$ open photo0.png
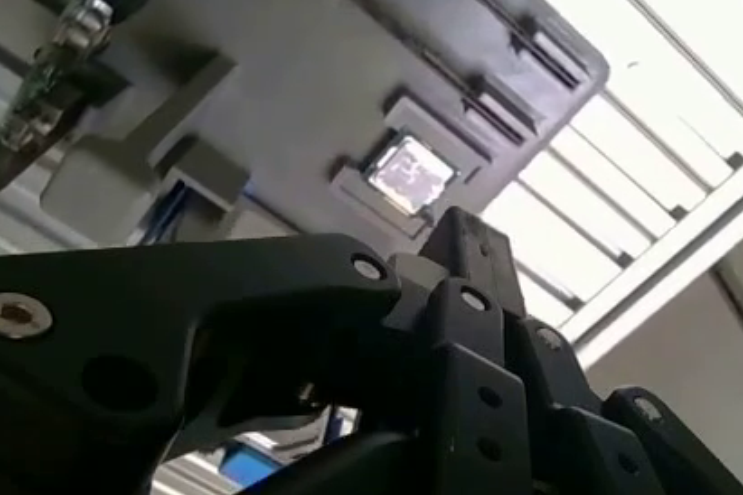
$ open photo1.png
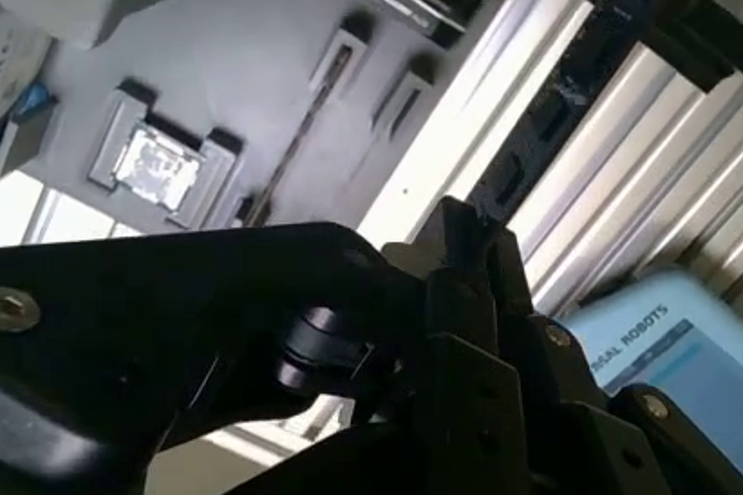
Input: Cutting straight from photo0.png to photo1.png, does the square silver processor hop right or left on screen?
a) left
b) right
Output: a
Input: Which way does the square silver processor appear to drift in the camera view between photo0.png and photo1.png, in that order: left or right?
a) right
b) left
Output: b
